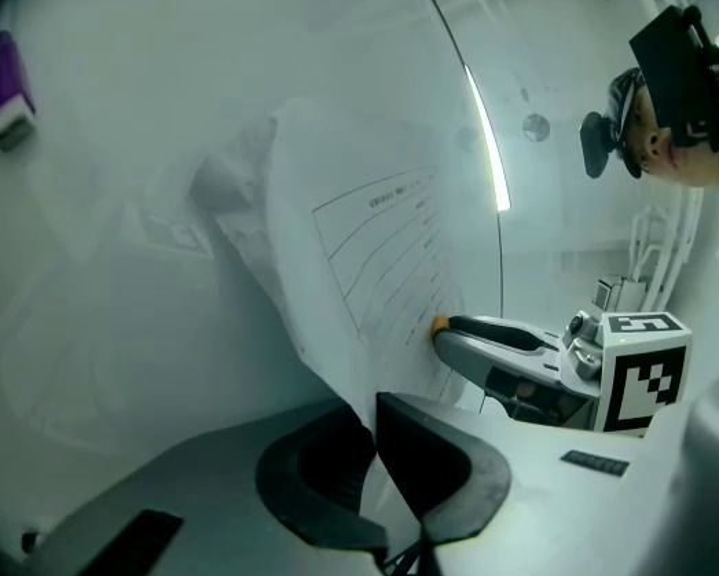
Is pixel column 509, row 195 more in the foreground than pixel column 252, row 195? no
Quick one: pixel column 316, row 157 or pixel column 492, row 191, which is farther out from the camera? pixel column 492, row 191
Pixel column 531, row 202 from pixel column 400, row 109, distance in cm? 202 centimeters
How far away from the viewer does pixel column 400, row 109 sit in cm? 14 centimeters
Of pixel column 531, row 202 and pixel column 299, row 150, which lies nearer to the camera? pixel column 299, row 150
